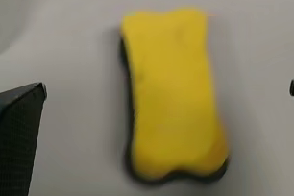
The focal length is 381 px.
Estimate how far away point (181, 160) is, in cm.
13.8
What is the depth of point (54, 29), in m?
0.17
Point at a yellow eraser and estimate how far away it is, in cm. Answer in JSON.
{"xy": [173, 94], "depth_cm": 14.7}
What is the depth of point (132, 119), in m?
0.15
